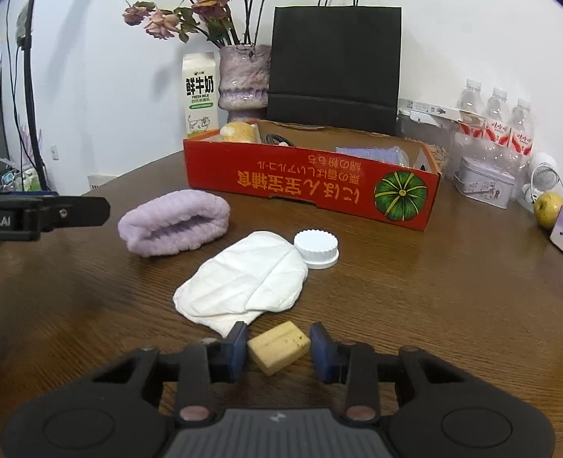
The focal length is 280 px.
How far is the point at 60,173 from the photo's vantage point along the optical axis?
4.022ft

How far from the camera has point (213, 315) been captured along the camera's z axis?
0.563 ft

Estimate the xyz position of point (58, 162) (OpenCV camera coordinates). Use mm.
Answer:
(-1245, -421, 1197)

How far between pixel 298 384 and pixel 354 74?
50.0cm

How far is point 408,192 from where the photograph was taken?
0.932ft

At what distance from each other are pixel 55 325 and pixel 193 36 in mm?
788

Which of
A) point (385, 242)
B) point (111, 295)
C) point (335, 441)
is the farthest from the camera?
point (385, 242)

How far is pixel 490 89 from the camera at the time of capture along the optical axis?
424mm

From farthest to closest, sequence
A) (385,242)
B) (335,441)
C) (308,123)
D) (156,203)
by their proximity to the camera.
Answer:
(308,123) > (385,242) > (156,203) > (335,441)

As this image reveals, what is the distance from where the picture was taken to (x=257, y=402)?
127 mm

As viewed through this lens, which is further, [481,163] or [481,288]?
[481,163]

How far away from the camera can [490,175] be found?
39.5cm

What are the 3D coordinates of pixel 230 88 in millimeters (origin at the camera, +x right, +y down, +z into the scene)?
(-105, -298, 540)

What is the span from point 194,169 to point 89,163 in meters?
1.045

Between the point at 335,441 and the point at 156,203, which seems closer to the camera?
the point at 335,441

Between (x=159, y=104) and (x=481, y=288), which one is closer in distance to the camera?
(x=481, y=288)

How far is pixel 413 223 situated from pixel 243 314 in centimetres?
22.3

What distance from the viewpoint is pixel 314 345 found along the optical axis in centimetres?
11.3

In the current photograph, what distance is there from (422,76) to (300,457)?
0.655 m

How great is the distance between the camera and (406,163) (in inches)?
16.81

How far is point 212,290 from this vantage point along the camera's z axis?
0.188m

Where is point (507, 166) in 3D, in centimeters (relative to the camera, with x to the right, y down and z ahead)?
(46.3, -14.5, 43.7)

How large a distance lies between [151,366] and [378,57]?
20.96 inches
